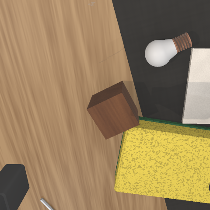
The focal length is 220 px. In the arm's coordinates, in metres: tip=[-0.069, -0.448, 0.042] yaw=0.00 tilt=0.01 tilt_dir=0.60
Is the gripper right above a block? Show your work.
Block: at (113, 110)
Where the gripper would land: (121, 102)
Error right in the image ≈ -0.007 m
Error up in the image ≈ -0.007 m
Image right, in the arm's axes = (cos(yaw), sin(yaw)) = (cos(0.00), sin(0.00)) = (1.000, 0.000)
Image up, in the arm's axes = (-sin(yaw), cos(yaw)) = (0.000, 1.000)
Move = error right · image right + error up · image up = -0.007 · (1.000, 0.000) + (-0.007) · (0.000, 1.000) = (-0.007, -0.007) m
New position = tip + move = (-0.069, -0.448) + (-0.007, -0.007) = (-0.076, -0.455) m
Length of the move = √((-0.007)² + (-0.007)²) = 0.010 m
Lined up (within 0.02 m)? 0.010 < 0.02, so yes
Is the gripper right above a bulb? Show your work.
Bulb: at (166, 49)
Where the gripper would land: (121, 102)
Error right in the image ≈ 0.032 m
Error up in the image ≈ 0.038 m
Image right, in the arm's axes = (cos(yaw), sin(yaw)) = (cos(0.00), sin(0.00)) = (1.000, 0.000)
Image up, in the arm's axes = (-sin(yaw), cos(yaw)) = (0.000, 1.000)
Move = error right · image right + error up · image up = 0.032 · (1.000, 0.000) + 0.038 · (0.000, 1.000) = (0.032, 0.038) m
New position = tip + move = (-0.069, -0.448) + (0.032, 0.038) = (-0.037, -0.410) m
Length of the move = √(0.032² + 0.038²) = 0.050 m
Lined up (within 0.02 m)? 0.050 ≥ 0.02, so no
